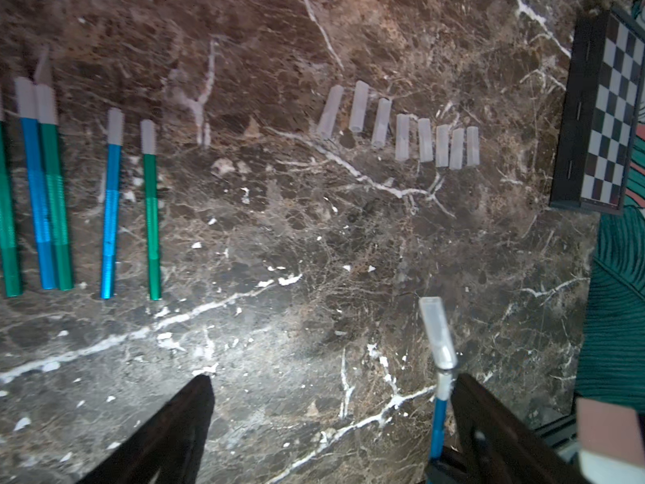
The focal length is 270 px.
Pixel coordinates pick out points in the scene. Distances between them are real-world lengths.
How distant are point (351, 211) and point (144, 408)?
0.22 m

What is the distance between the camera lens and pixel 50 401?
186 millimetres

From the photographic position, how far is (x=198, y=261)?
211 millimetres

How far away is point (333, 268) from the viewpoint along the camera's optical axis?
258mm

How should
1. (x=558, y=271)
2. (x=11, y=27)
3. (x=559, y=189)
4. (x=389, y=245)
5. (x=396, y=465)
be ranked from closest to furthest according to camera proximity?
(x=11, y=27)
(x=389, y=245)
(x=396, y=465)
(x=559, y=189)
(x=558, y=271)

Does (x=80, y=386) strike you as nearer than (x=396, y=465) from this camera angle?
Yes

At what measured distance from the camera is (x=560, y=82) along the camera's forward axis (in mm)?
368

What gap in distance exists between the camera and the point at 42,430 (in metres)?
0.19

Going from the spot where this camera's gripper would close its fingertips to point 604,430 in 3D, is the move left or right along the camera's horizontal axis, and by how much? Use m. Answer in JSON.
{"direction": "right", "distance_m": 0.119}

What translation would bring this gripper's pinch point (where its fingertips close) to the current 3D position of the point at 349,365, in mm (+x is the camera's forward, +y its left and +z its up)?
(183, -25, -70)

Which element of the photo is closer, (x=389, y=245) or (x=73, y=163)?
(x=73, y=163)

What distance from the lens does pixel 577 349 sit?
18.59 inches

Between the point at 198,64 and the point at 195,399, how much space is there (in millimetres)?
203

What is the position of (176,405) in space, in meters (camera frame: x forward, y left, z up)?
(0.081, 0.042, -0.044)

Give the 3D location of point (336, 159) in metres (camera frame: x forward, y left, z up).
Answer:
(0.247, -0.013, 0.071)

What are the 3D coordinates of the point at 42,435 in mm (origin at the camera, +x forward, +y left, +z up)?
(186, 183, -119)

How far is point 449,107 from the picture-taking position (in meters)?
0.29

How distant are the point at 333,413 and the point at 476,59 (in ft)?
1.29

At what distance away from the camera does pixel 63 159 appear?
173mm

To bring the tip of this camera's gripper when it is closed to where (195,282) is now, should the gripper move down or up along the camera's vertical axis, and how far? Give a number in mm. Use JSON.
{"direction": "up", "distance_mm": 19}

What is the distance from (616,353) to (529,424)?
0.751 feet

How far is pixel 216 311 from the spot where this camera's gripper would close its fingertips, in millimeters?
152

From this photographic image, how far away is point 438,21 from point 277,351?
347mm

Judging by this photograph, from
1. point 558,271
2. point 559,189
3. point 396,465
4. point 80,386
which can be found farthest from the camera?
point 558,271

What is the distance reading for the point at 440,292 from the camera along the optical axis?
320 mm

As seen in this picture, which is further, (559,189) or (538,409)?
(538,409)

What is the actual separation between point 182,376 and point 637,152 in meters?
0.77
